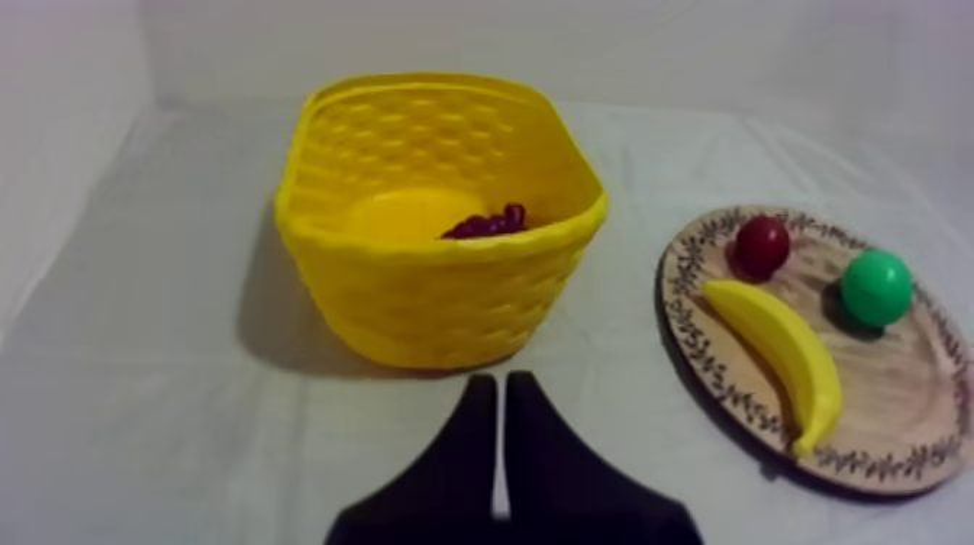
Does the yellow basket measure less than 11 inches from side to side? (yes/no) Yes.
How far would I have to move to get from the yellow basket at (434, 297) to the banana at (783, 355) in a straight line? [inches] 9.8 inches.
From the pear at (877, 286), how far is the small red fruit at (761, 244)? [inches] 4.3 inches.
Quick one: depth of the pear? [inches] 14.8 inches.
